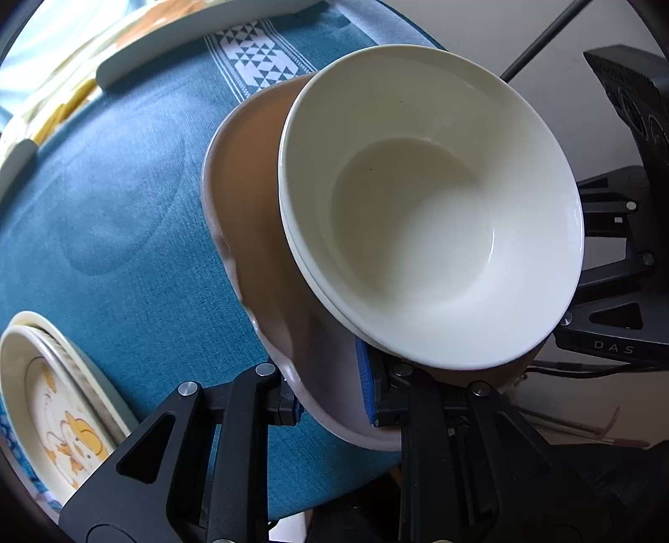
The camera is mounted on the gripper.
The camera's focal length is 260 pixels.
[request] Camera distance of the blue tablecloth at (126, 201), in cm? Say it as you would aloud.
[reply] twelve centimetres
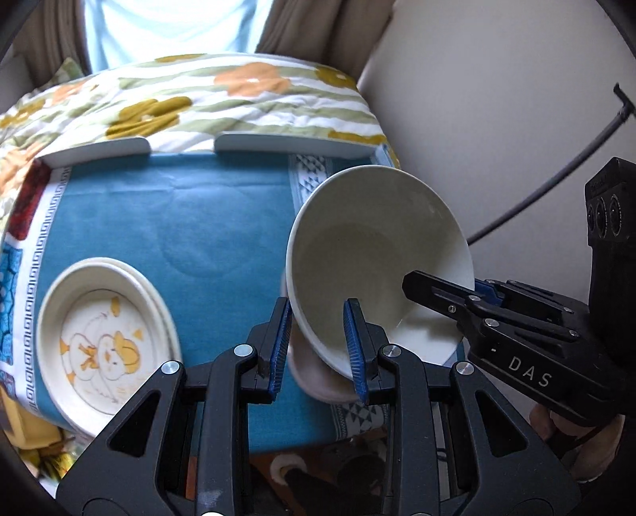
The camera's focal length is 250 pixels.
[request] Camera distance of the tray table at (254, 143), in cm? Say it as you would aloud.
[reply] thirty-three centimetres
